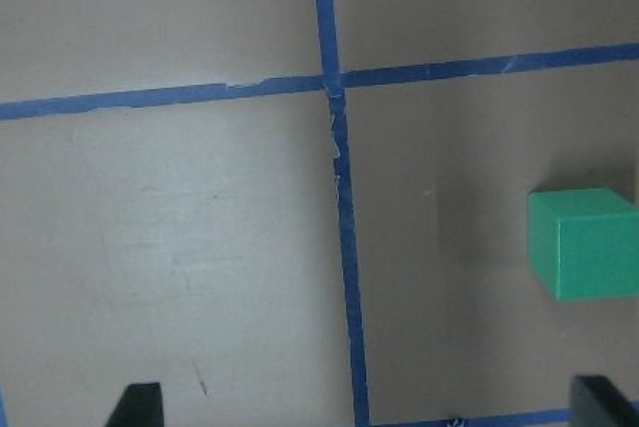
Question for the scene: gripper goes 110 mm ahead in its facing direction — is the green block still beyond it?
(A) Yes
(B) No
A

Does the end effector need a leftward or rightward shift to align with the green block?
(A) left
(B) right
B

